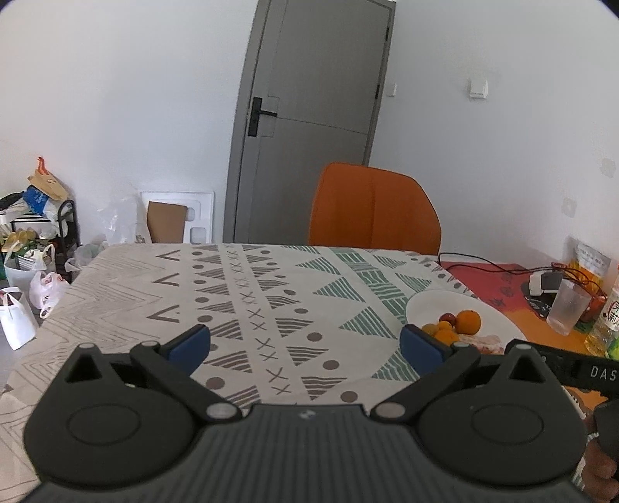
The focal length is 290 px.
Prompt: Guess how far the white plate near x=430, y=306 is from the lens. Answer in m. A rough figure will do.
Response: 0.40 m

Prompt: Guess how far the desk near x=116, y=309 is from the lens. Answer in m. A rough figure will do.
Response: 0.31 m

Prompt: Find which of the surface at x=336, y=109 and the surface at x=421, y=245 lies farther from the camera.
Response: the surface at x=336, y=109

Prompt: I wonder if the surface at x=232, y=469 is further away from the camera than the surface at x=250, y=182. (Y/N)
Response: N

